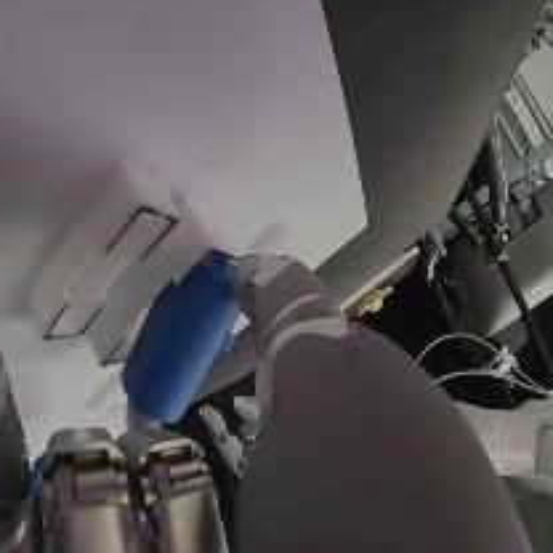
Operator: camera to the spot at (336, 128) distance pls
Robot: about 159 mm
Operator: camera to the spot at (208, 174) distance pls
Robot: about 128 mm
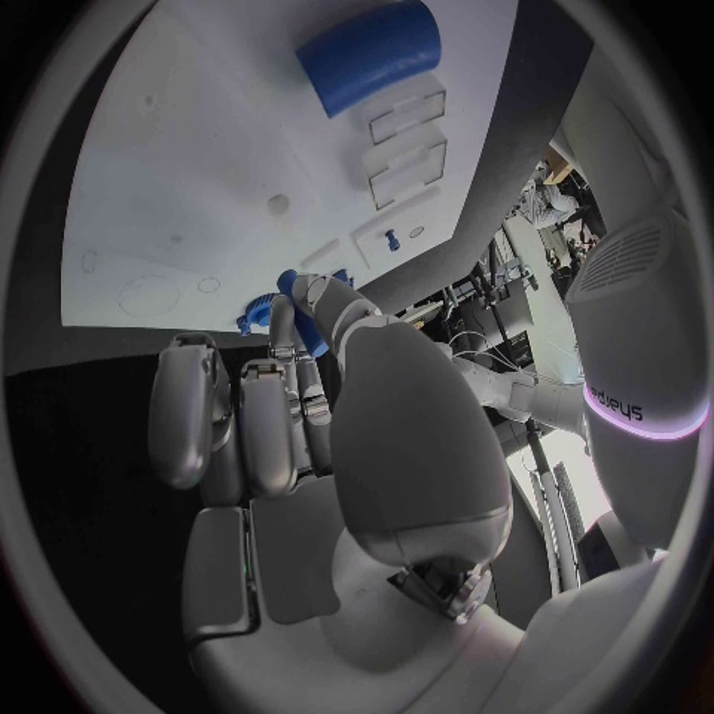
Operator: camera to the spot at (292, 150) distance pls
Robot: about 99 mm
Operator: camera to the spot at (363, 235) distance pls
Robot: about 212 mm
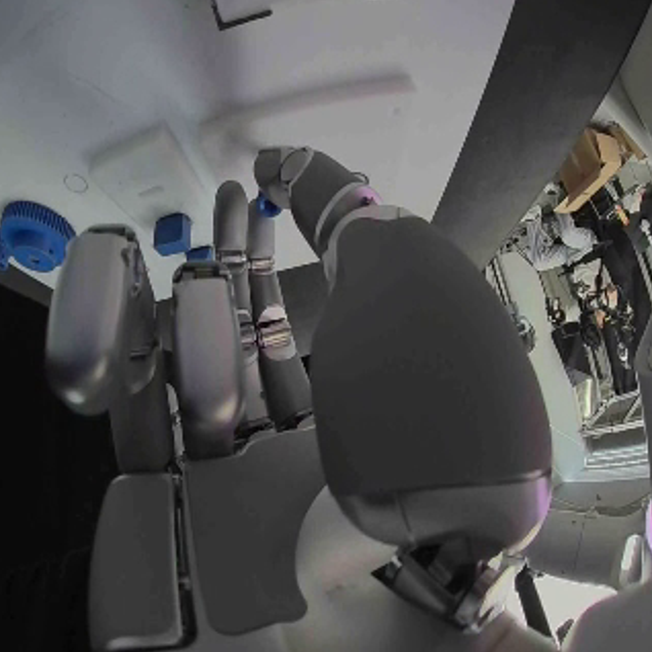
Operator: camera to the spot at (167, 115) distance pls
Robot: about 99 mm
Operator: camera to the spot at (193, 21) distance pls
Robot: about 68 mm
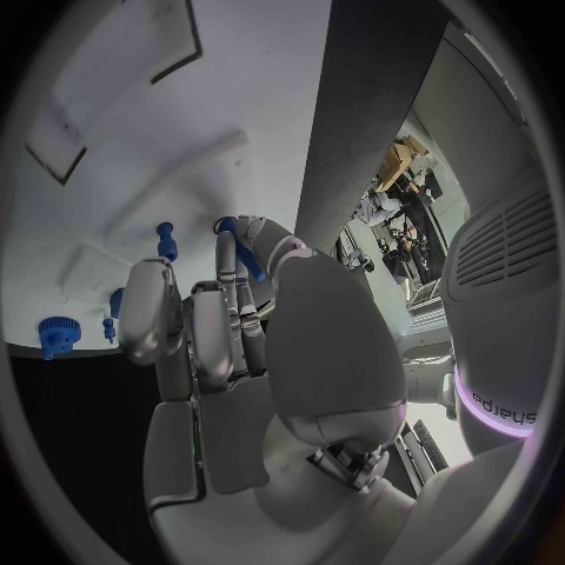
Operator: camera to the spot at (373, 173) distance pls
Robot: about 198 mm
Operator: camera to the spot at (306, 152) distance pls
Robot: about 113 mm
